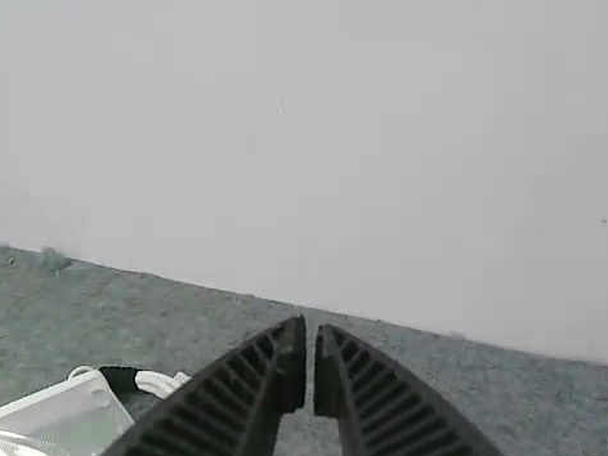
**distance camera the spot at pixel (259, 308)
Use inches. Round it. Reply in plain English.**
Close to 20 inches.

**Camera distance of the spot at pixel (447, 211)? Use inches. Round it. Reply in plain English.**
About 17 inches from the camera.

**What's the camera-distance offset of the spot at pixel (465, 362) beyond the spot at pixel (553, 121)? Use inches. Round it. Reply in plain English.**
Around 3 inches deeper.

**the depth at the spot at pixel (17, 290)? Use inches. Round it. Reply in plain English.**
Roughly 21 inches.

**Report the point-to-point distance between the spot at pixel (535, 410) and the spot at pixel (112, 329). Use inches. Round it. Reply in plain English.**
Around 13 inches, point to point.

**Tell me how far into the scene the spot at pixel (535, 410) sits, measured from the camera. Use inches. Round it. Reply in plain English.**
Maybe 16 inches.

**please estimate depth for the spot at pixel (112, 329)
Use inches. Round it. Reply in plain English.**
Depth: 19 inches.

